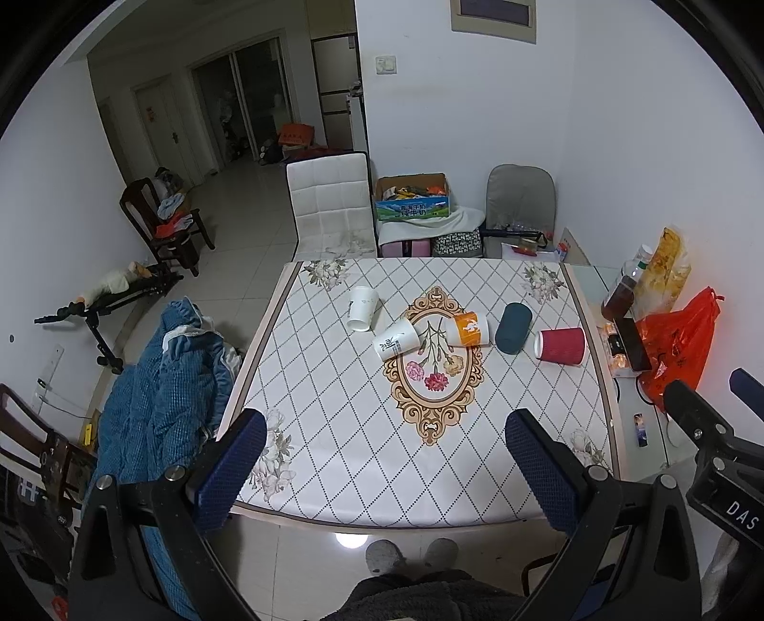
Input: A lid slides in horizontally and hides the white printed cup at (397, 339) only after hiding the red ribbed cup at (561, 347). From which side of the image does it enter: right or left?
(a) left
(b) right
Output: (b)
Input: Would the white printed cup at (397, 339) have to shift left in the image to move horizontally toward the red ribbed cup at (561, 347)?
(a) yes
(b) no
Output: (b)
